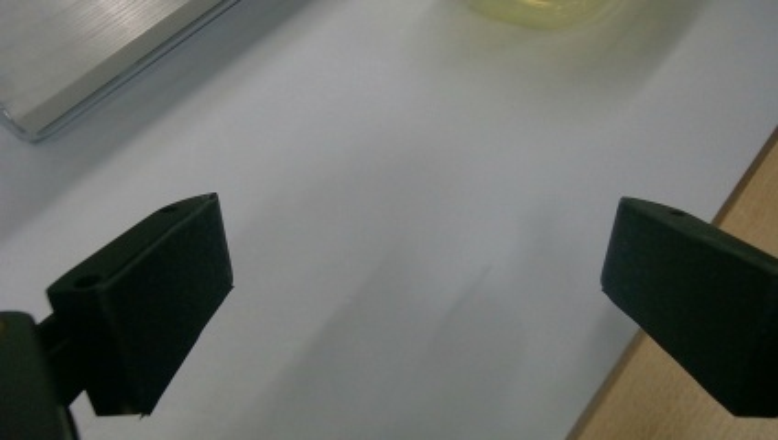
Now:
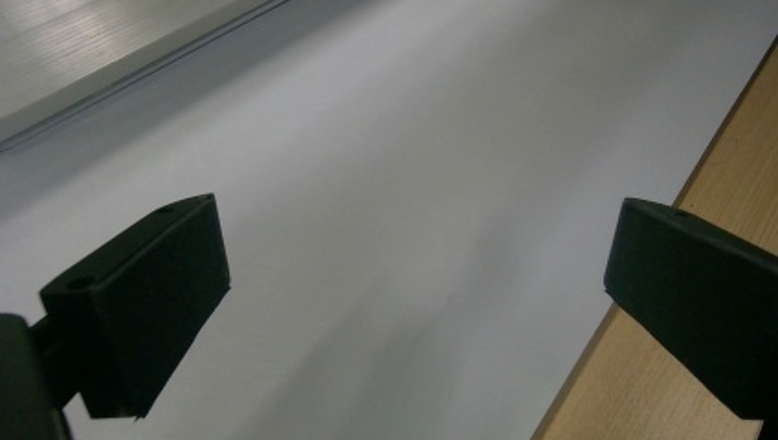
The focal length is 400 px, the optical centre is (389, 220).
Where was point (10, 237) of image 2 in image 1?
[55, 222]
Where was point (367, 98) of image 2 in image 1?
[394, 55]
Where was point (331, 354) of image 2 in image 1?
[357, 336]
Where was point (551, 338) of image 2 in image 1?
[600, 319]
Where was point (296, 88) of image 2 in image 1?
[317, 51]
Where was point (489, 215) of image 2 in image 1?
[529, 180]
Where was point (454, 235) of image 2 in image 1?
[489, 205]
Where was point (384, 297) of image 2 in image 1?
[412, 275]
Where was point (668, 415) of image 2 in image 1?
hidden
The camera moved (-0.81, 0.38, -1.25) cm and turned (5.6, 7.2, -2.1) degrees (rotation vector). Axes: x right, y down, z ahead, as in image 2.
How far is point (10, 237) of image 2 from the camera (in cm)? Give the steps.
Same point in image 1: (55, 222)
Lens distortion: small
Corrected for the turn = (55, 222) rotated by (-5.6, -7.2, 2.1) degrees = (-43, 249)
Parallax in x = -43 - 10 = -53 px
Pixels from centre = -43 - 389 = -432 px
Depth = (focal length * move right - pixels from centre * move ahead) / parallax = (400 * (-0.81) - (-432) * (-1.25)) / (-53) = (-324 - 540) / (-53) = -864 / (-53) = 16.3 cm
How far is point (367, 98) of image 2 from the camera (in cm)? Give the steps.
Same point in image 1: (394, 55)
Lens distortion: small
Corrected for the turn = (394, 55) rotated by (-5.6, -7.2, 2.1) degrees = (349, 98)
Parallax in x = 349 - 367 = -18 px
Pixels from centre = 349 - 389 = -40 px
Depth = (focal length * move right - pixels from centre * move ahead) / parallax = (400 * (-0.81) - (-40) * (-1.25)) / (-18) = (-324 - 50) / (-18) = -374 / (-18) = 20.8 cm
